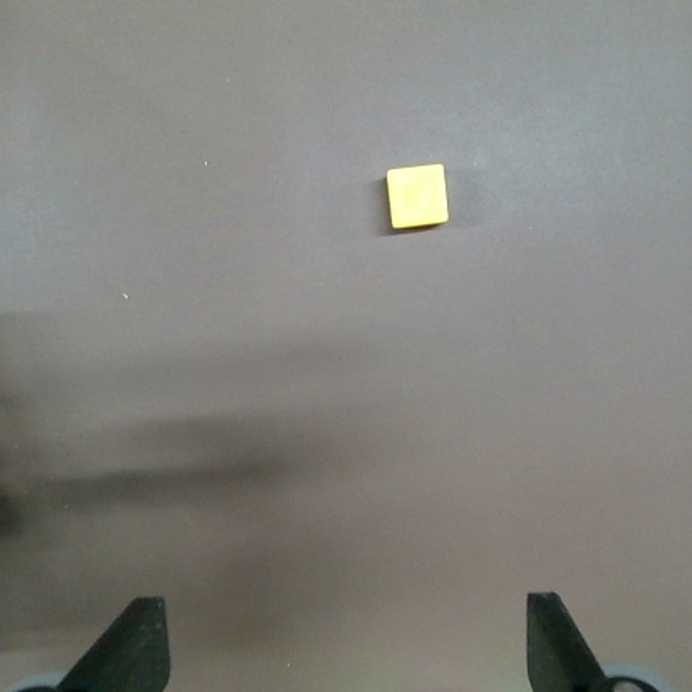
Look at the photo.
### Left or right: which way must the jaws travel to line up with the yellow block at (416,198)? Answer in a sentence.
Aligning the TCP with the yellow block at (416,198) requires a shift to the right.

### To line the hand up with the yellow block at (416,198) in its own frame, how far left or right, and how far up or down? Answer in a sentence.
Aligning the claw with the yellow block at (416,198) in the gripper's own frame takes 3.9 centimeters to the right and 17.6 centimeters up.

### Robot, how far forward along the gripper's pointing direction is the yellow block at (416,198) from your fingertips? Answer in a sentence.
In the pointing direction, the distance still to close between the jaws and the yellow block at (416,198) is 39.4 centimeters.

